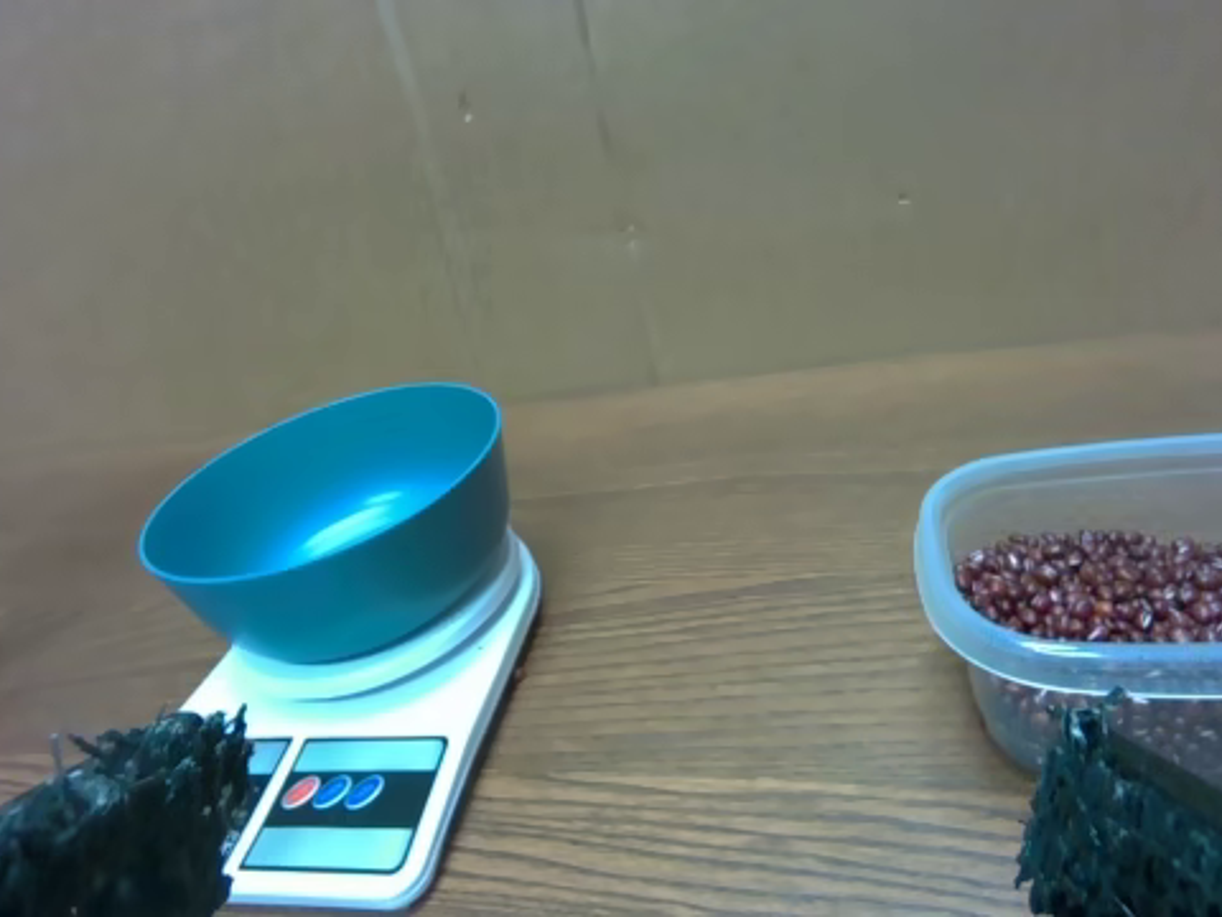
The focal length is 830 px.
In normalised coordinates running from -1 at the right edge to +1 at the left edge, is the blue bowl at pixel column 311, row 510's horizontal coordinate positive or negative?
positive
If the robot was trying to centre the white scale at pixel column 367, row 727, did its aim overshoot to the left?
no
